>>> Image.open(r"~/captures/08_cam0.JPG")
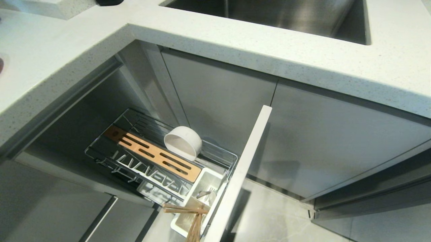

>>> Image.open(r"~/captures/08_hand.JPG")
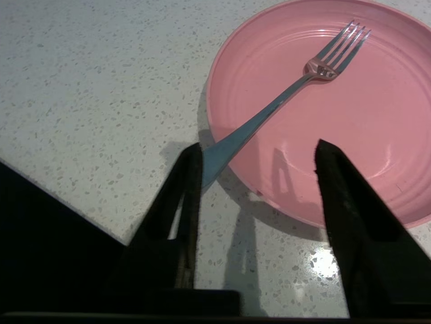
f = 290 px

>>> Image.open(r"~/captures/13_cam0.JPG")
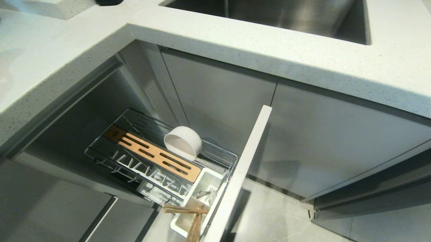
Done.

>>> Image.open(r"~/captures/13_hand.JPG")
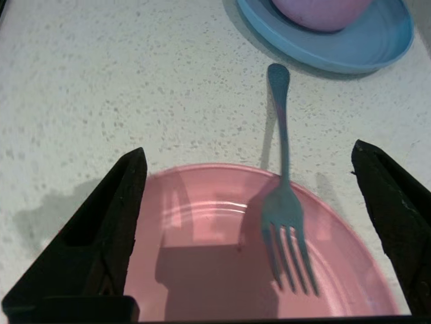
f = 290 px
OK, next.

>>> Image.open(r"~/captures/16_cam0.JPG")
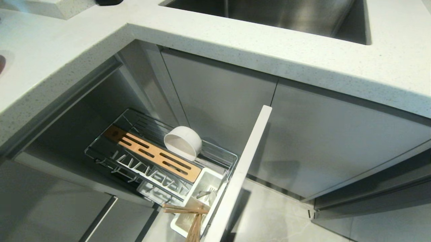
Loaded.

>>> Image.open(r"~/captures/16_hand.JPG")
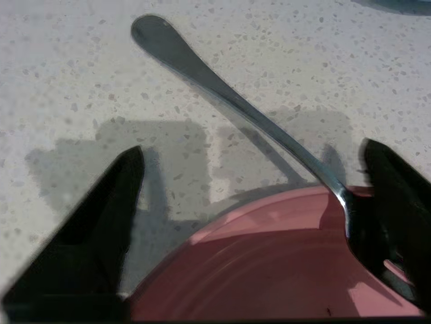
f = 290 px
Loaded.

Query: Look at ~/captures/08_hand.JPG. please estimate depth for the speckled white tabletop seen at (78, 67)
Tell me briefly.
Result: 0.258 metres.
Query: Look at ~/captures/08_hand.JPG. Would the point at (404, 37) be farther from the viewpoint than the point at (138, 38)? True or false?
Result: False.
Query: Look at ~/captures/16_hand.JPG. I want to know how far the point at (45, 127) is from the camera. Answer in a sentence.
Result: The camera is 0.133 metres from the point at (45, 127).
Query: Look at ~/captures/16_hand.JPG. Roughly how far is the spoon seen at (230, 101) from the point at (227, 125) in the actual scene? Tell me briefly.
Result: Somewhere around 0.013 metres.
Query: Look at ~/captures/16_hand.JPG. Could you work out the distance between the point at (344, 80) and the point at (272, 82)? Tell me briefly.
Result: 0.040 metres or so.
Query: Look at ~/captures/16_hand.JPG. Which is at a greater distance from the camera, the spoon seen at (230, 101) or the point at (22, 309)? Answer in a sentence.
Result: The spoon seen at (230, 101) is further away.
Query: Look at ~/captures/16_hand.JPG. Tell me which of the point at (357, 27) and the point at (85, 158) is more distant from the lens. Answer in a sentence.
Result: The farther one is the point at (357, 27).
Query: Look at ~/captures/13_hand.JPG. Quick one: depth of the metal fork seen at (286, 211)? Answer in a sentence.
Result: I'd say 0.183 metres.
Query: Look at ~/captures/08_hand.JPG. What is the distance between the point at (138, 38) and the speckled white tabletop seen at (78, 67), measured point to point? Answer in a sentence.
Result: I get 0.058 metres.
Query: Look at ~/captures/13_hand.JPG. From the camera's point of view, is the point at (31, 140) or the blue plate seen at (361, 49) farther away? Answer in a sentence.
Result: The more distant is the blue plate seen at (361, 49).
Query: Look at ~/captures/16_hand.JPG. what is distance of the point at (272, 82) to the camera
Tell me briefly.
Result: Somewhere near 0.150 metres.
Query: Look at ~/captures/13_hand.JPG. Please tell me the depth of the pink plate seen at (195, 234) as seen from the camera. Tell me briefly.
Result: Roughly 0.175 metres from the viewpoint.
